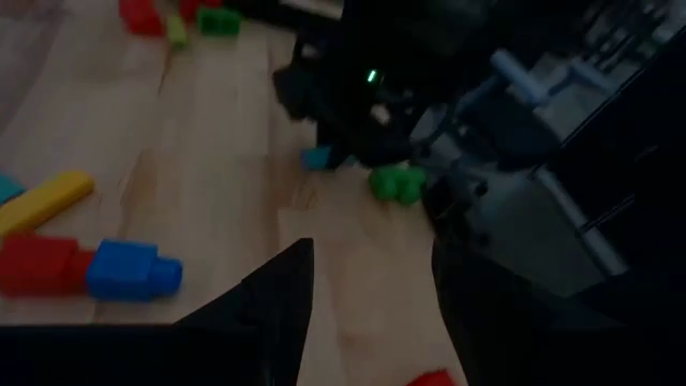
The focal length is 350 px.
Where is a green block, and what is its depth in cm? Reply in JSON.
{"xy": [218, 19], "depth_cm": 53.7}
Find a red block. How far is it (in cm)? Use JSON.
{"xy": [139, 15], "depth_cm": 47.2}
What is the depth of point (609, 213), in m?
2.09
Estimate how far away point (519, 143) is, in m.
1.41
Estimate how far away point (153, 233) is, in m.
0.30
